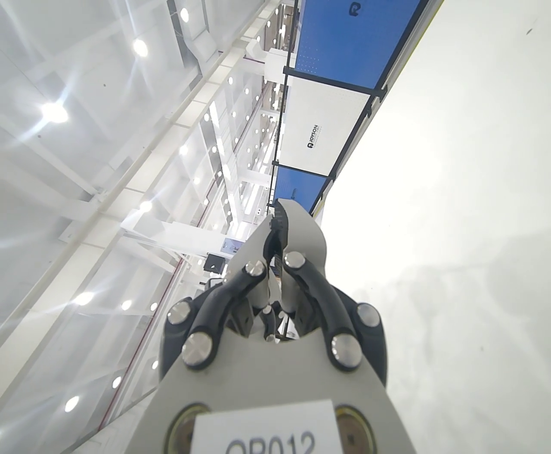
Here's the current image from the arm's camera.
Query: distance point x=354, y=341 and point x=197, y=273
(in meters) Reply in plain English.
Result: Point x=354, y=341 and point x=197, y=273 sit about 5.78 m from each other.
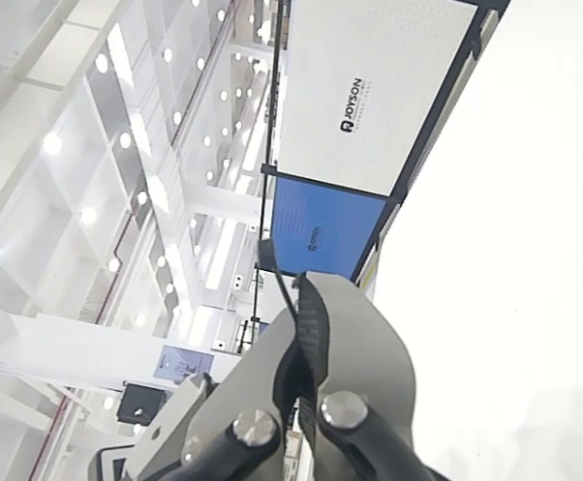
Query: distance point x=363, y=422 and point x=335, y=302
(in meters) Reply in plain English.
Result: Point x=363, y=422 and point x=335, y=302 sit about 0.04 m from each other.
